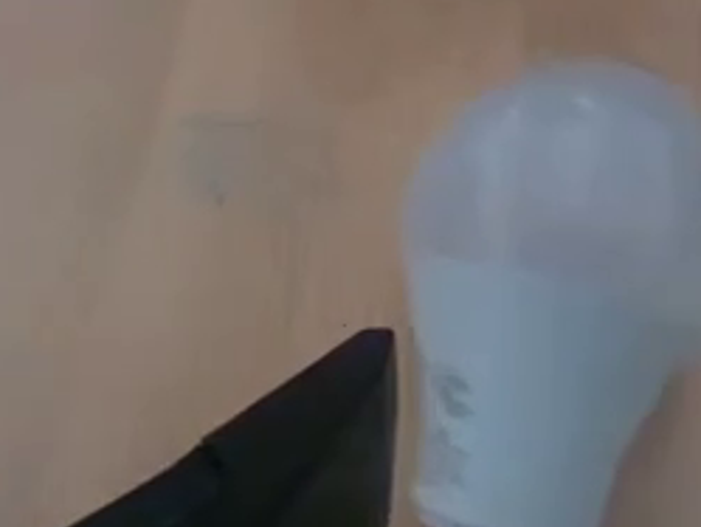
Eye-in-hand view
i need the depth for the lightbulb at pixel (550, 305)
Tell me briefly.

Looking through the camera, the lightbulb at pixel (550, 305) is about 5.8 in away.

depth of pixel (491, 57) relative to pixel (477, 291), how much more
Tell me briefly.

Pixel (491, 57) sits deeper in the scene than pixel (477, 291), by 2.5 in.

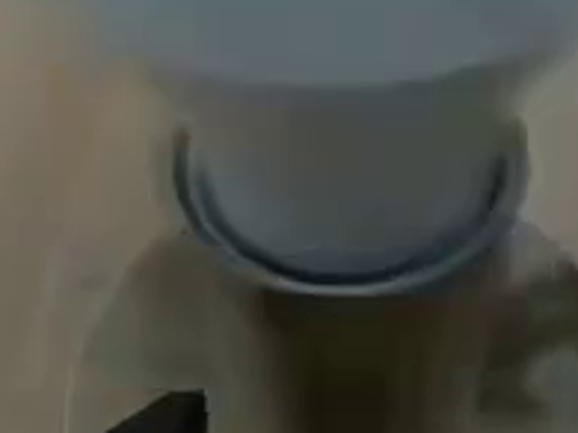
i need the depth for pixel (558, 354)
Tell me briefly.

Looking through the camera, pixel (558, 354) is about 7.1 in away.

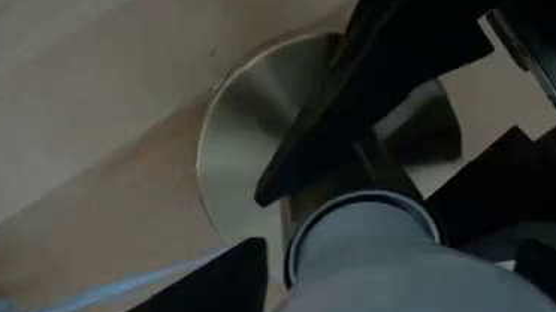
i need the depth for pixel (108, 245)
Tell me briefly.

Looking through the camera, pixel (108, 245) is about 8.0 in away.

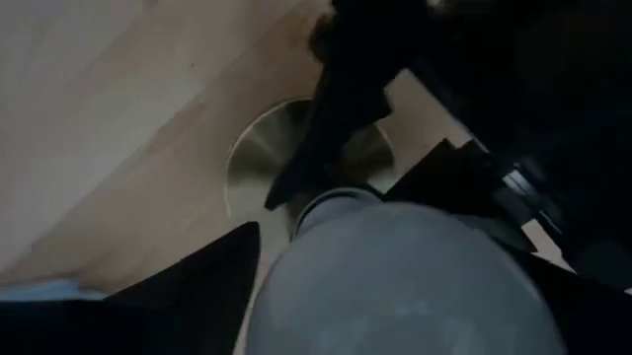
i need the depth for pixel (136, 51)
Tell me briefly.

Looking through the camera, pixel (136, 51) is about 6.2 in away.

